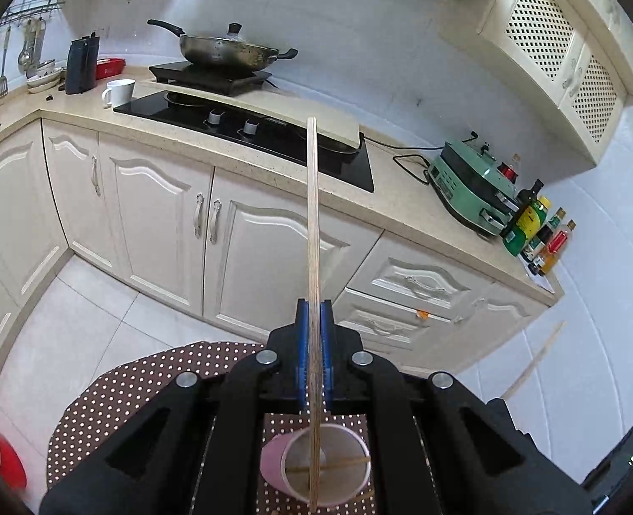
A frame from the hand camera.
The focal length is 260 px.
**Question:** Verify: the dotted brown tablecloth at [145, 387] has smaller depth from the camera than the wok at [225, 47].
Options: Yes | No
**Answer:** Yes

**Question:** Would you say the black hob at [246, 127] sits under 36 cm away from the camera?
Options: Yes | No
**Answer:** No

**Question:** How far off is the white mug at [118, 91] from the dotted brown tablecloth at [145, 387]?
Options: 74.8 cm | 217.4 cm | 127.5 cm | 43.9 cm
**Answer:** 74.8 cm

**Question:** Find out if pixel [167, 194] is farther than 41 cm from the camera
Options: No | Yes
**Answer:** Yes

**Question:** I need to know which is nearer the camera, the white mug at [118, 91] or pixel [111, 233].
Options: pixel [111, 233] | the white mug at [118, 91]
**Answer:** the white mug at [118, 91]

**Question:** What is the distance between the camera and the green appliance at [472, 186]?
Options: 16.7 cm | 32.3 cm | 8.6 cm | 62.5 cm
**Answer:** 62.5 cm

**Question:** I want to know how far pixel [479, 310] is from the camera.
Options: 154.1 cm | 50.2 cm | 72.9 cm | 106.0 cm
**Answer:** 72.9 cm

**Question:** Estimate the camera's range to pixel [458, 90].
Options: 41.3 cm | 246.6 cm | 74.9 cm | 135.9 cm
**Answer:** 74.9 cm

